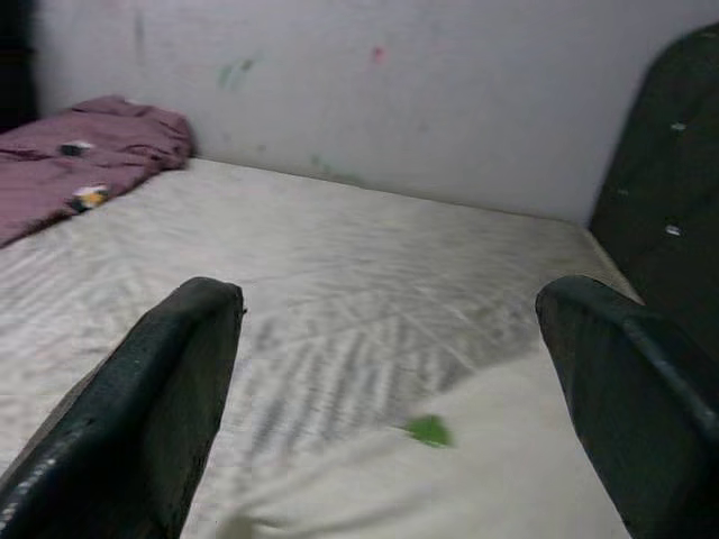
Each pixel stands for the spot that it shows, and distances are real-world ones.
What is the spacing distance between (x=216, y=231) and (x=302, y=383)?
49.3 cm

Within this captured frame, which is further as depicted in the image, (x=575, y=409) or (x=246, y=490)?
(x=246, y=490)

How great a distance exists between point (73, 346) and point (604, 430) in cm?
71.7

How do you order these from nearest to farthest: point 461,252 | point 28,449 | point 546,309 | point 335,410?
point 28,449
point 546,309
point 335,410
point 461,252

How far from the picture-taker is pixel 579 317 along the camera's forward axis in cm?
8.6

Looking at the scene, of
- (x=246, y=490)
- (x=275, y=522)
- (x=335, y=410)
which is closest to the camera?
(x=275, y=522)

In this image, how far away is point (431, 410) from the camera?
41.9 cm

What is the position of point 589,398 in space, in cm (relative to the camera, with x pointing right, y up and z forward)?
(4.2, -2.4, 8.3)

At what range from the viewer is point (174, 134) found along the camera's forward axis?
1.348 meters

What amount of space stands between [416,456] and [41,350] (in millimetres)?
548

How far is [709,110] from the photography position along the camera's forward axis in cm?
83.7

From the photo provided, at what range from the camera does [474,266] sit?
0.986 m

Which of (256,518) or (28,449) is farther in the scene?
(256,518)

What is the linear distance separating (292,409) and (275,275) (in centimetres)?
33.2

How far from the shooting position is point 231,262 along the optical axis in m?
0.886

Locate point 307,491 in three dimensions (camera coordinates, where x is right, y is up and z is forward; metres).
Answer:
(-0.040, -0.171, 0.347)

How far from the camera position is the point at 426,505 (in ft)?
1.063

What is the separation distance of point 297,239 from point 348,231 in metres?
0.133

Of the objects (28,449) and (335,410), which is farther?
(335,410)

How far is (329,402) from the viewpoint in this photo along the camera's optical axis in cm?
59.8

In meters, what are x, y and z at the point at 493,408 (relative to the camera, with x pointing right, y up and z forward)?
(0.122, -0.128, 0.413)

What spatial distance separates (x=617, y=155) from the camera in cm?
117.0

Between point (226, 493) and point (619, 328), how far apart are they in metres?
0.491
